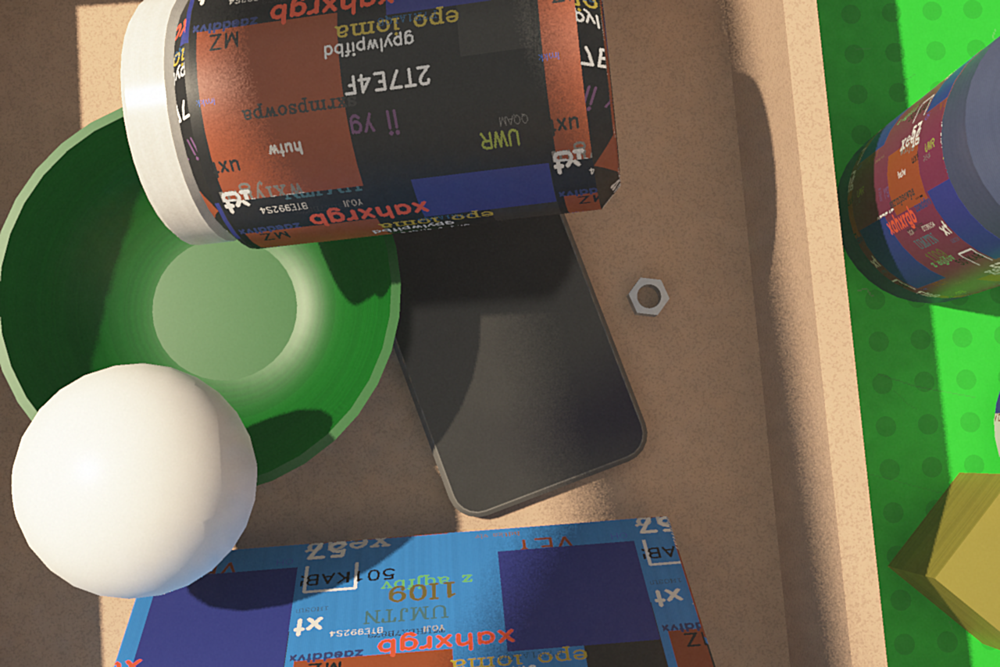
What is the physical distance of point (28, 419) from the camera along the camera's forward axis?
41.9 centimetres

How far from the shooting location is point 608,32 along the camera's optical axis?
1.442 feet

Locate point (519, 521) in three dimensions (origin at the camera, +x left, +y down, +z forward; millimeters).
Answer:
(-7, 67, 420)

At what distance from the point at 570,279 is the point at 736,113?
0.295ft

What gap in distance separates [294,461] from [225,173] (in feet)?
0.338

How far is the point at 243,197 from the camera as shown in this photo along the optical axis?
1.037 ft

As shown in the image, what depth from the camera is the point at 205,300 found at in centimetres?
42.1

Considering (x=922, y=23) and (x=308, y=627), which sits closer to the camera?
(x=308, y=627)

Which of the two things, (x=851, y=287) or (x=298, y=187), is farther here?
(x=851, y=287)

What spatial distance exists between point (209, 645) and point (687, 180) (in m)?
0.232

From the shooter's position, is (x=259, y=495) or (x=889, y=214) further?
(x=259, y=495)

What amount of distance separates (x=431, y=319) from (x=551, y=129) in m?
0.133

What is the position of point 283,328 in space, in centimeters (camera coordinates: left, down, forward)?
(7.7, -0.2, 42.1)

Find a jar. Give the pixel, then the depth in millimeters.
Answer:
(366,115), 301 millimeters

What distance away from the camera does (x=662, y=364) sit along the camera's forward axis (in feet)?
1.400

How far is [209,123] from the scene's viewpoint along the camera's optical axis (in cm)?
30.6

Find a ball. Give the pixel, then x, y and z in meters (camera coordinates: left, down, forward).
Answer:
(134, 481), at (0.095, 0.038, 0.305)

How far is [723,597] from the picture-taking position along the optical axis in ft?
1.374

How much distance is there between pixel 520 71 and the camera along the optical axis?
11.60 inches
